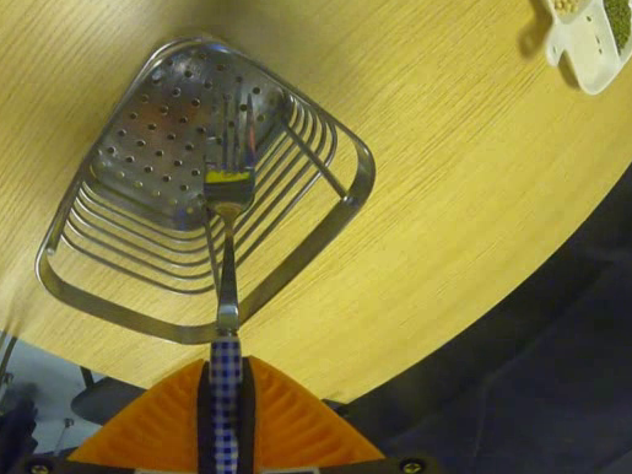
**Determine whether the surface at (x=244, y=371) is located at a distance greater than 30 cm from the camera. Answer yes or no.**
no

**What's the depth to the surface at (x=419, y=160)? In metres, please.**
The camera is 0.254 m from the surface at (x=419, y=160).

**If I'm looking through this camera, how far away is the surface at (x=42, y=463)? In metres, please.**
0.059 m or so.

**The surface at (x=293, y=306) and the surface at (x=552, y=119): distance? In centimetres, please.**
Around 26.8 cm.

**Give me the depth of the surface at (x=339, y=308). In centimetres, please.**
Maybe 32.4 cm.

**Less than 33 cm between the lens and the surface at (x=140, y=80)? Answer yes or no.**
yes

